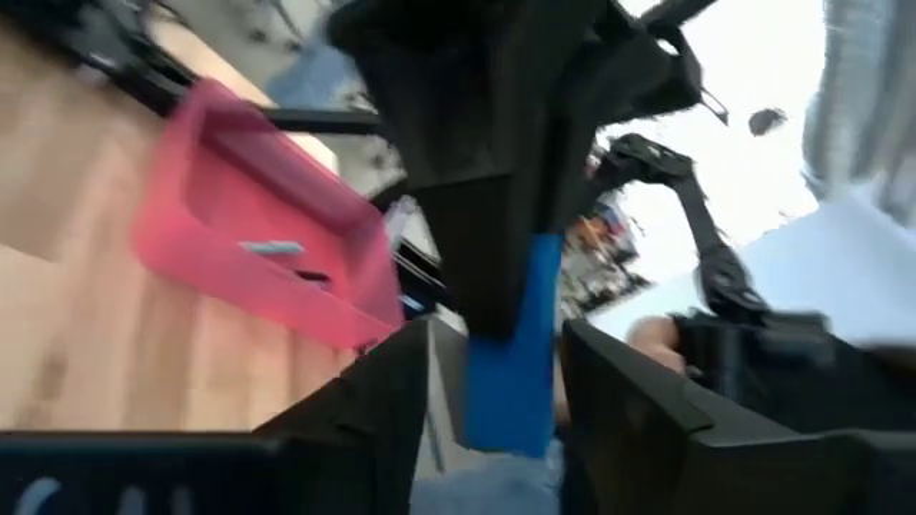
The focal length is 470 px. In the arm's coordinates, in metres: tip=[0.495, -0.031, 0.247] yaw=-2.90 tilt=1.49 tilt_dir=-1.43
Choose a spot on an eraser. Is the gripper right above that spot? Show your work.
Eraser: pixel (511, 344)
Spot straight below the gripper: (504, 342)
Offset right in the picture: about 0.003 m
Offset up in the picture: about 0.002 m
Picture right, in the arm's axes = (cos(yaw), sin(yaw)) = (cos(-2.90), sin(-2.90)) = (-0.971, -0.239)
Picture up, in the arm's axes = (-sin(yaw), cos(yaw)) = (0.239, -0.971)
Move = offset right * picture right + offset up * picture up = 0.003 * (-0.971, -0.239) + 0.002 * (0.239, -0.971) = (-0.002, -0.003) m
Goal = tip + move = (0.495, -0.031) + (-0.002, -0.003) = (0.493, -0.034) m
Distance to move = sqrt((-0.002)^2 + (-0.003)^2) = 0.004 m
Lined up (within 0.02 m)? 0.004 < 0.02, so yes
